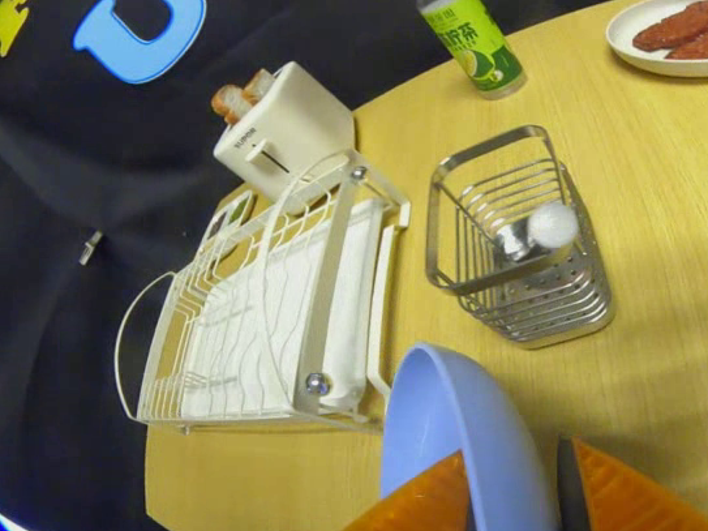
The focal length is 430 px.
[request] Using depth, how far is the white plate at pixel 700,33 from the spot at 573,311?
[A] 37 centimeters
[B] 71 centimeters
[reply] A
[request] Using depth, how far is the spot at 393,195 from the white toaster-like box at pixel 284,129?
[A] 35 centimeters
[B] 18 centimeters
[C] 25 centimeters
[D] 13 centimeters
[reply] B
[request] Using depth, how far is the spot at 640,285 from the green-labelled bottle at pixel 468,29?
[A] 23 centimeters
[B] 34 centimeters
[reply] B
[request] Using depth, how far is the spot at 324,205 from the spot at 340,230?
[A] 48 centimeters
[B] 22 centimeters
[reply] B
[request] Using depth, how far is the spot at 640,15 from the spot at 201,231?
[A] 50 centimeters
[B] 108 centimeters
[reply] B
